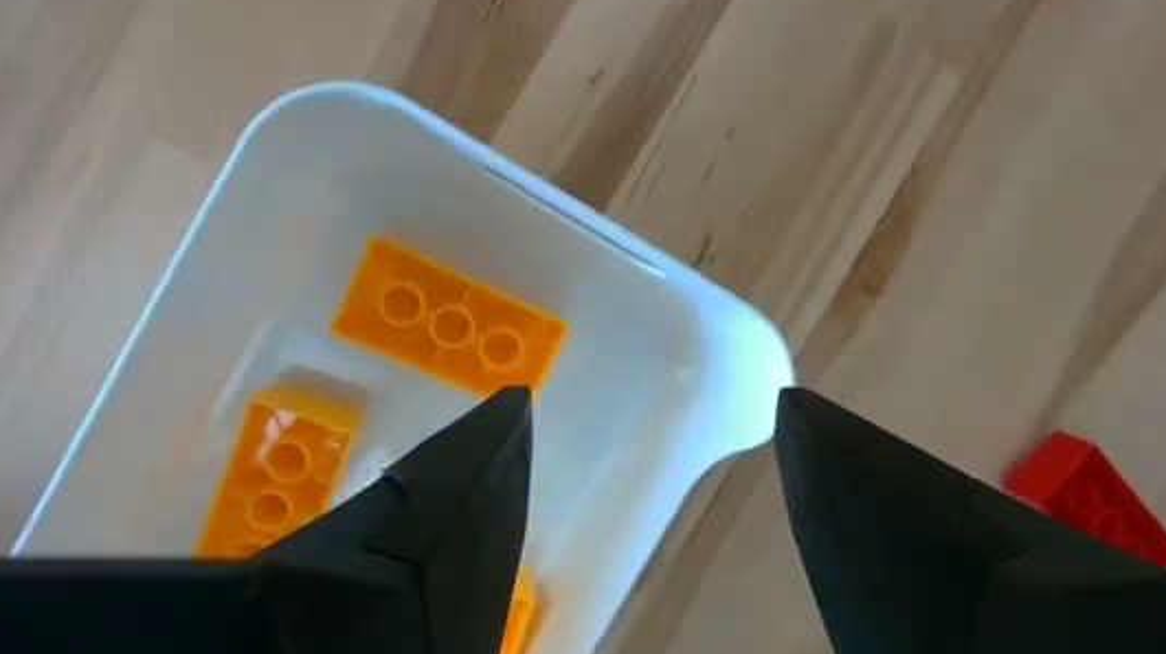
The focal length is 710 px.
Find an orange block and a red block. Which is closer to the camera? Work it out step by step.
Orange block: pixel (435, 319), depth: about 21.3 cm
Red block: pixel (1066, 479), depth: about 26.3 cm
Compare the depths: 21.3 < 26.3
Closer: orange block
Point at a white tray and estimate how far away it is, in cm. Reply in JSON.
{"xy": [354, 170], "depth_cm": 22.8}
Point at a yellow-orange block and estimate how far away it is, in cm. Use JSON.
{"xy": [530, 600], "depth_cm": 24.6}
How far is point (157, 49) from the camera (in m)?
0.21
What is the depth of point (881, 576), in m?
0.08
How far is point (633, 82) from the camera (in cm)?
23.9
